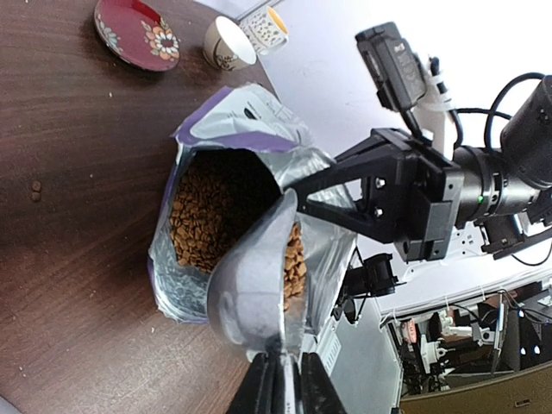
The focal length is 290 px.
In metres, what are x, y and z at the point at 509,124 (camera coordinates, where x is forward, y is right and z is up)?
(0.158, 0.162, 0.065)

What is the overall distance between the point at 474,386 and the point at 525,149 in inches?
119.68

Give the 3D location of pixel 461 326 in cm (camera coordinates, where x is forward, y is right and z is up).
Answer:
(111.5, 82.7, -51.6)

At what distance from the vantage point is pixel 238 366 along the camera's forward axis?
32.2 cm

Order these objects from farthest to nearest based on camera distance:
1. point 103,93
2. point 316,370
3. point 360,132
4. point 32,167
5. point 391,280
point 360,132
point 391,280
point 103,93
point 32,167
point 316,370

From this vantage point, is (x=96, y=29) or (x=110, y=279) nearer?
(x=110, y=279)

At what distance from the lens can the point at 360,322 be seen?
694 mm

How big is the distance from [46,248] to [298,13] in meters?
0.841

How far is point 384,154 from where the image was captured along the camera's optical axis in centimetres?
17.0

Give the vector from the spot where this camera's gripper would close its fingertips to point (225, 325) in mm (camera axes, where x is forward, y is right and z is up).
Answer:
(5, -22, 14)

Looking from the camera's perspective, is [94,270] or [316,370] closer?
[316,370]

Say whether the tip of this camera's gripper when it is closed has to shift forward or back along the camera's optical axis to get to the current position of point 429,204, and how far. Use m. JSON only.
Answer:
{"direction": "forward", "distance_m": 0.060}

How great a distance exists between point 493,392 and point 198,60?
10.375ft

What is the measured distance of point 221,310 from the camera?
0.099 meters

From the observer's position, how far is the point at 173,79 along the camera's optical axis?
390 mm

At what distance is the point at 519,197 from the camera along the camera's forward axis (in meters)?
0.175

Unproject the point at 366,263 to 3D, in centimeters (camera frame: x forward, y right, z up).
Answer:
(59.0, 17.5, -10.1)

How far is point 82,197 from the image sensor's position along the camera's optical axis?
227mm

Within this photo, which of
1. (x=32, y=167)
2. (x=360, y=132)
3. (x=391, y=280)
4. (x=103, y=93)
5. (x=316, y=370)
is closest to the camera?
(x=316, y=370)

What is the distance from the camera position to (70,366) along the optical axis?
16.6cm

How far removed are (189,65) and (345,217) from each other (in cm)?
40.9

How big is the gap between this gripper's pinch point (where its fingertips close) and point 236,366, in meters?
0.267

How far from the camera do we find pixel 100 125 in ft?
0.860

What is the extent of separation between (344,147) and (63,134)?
67.1 centimetres

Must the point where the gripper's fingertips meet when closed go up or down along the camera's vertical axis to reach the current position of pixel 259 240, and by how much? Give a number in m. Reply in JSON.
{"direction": "up", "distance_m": 0.044}

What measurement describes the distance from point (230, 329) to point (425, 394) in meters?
3.234
